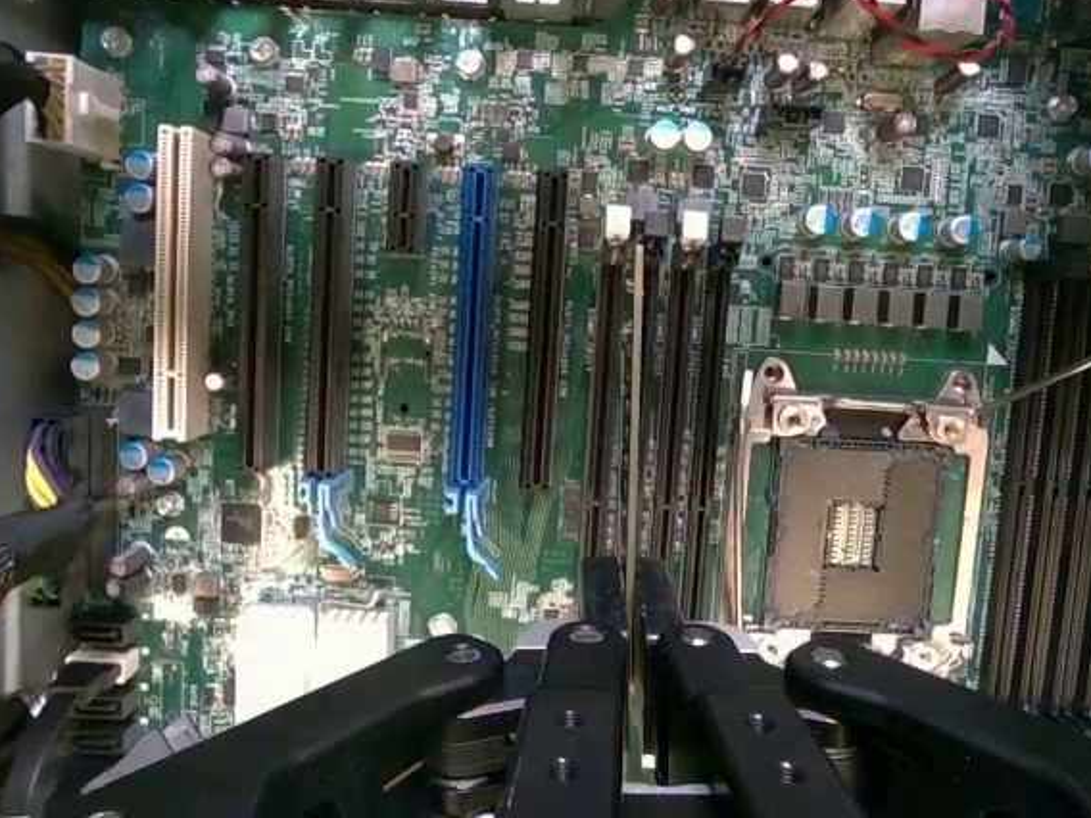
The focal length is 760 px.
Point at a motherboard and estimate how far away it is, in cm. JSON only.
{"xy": [460, 300], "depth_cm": 20.9}
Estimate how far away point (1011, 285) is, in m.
0.22
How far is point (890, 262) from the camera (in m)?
0.22
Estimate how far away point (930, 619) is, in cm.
22.3
